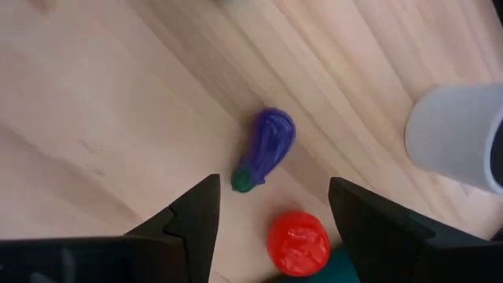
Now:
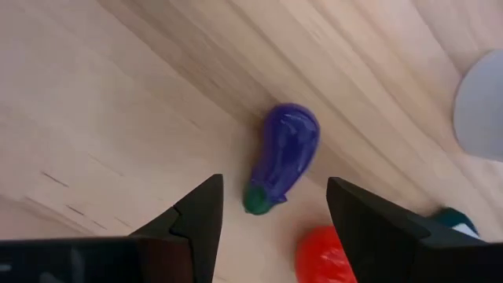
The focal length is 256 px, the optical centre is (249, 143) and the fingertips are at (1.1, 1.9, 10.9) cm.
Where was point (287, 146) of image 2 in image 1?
[269, 140]
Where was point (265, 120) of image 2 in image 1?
[254, 119]
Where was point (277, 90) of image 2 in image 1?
[265, 97]
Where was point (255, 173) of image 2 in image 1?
[243, 159]
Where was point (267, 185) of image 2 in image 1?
[251, 170]
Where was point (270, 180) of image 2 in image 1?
[254, 166]
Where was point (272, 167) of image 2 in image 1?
[256, 156]
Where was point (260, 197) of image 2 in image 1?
[245, 178]
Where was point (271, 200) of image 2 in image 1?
[253, 181]
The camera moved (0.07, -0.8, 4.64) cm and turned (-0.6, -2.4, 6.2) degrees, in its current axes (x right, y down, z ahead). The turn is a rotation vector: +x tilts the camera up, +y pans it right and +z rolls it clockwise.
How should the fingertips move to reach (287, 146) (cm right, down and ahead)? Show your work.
Match in image 1: (269, 140)
Lens distortion: small
Without the rotation = (269, 140) rotated by (0.6, 2.4, -6.2) degrees = (279, 135)
Shift in y = 135 - 146 = -11 px
Pixels from centre = 135 - 143 = -8 px
Depth = (focal length * move down - pixels from centre * move ahead) / shift = (256 * (-0.8) - (-8) * 4.64) / (-11) = (-204.8 - (-37.12)) / (-11) = -167.68 / (-11) = 15.2 cm
Right of the camera = (x - centre x) * depth / focal length = (287 - 249) * 15.2 / 256 = 2.3 cm
Down from the camera = (y - centre y) * depth / focal length = (146 - 143) * 15.2 / 256 = 0.2 cm
From the fingertips = (right, down, depth) - fingertips = (2.3, 0.2, 15.2) - (1.1, 1.9, 10.9) = (1.2, -1.7, 4.3) cm
Would the fingertips close on that exact spot? no
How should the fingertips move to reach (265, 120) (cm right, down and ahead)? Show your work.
Match in image 1: (254, 119)
Lens distortion: small
Without the rotation = (254, 119) rotated by (0.6, 2.4, -6.2) degrees = (262, 115)
Shift in y = 115 - 120 = -5 px, too small to triangulate
Depth ~ 15.7 cm
Right of the camera = (x - centre x) * depth / focal length = (265 - 249) * 15.7 / 256 = 1.0 cm
Down from the camera = (y - centre y) * depth / focal length = (120 - 143) * 15.7 / 256 = -1.4 cm
From the fingertips = (right, down, depth) - fingertips = (1.0, -1.4, 15.7) - (1.1, 1.9, 10.9) = (-0.1, -3.3, 4.8) cm
Would the fingertips close on that exact spot? no
